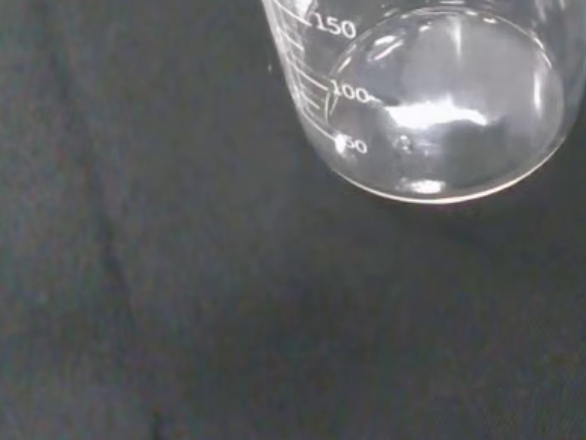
| the spot at (325, 245) depth from viewpoint | 20.2 cm. |
| viewer distance to the spot at (478, 278) | 19.4 cm. |
| estimated depth of the spot at (95, 349) | 20.0 cm. |
| measured distance the black cloth at pixel (338, 382) to the spot at (310, 244) | 3.2 cm. |
| range to the spot at (517, 212) | 19.9 cm. |
| depth offset the spot at (101, 212) relative to the spot at (520, 407) | 3.3 cm. |
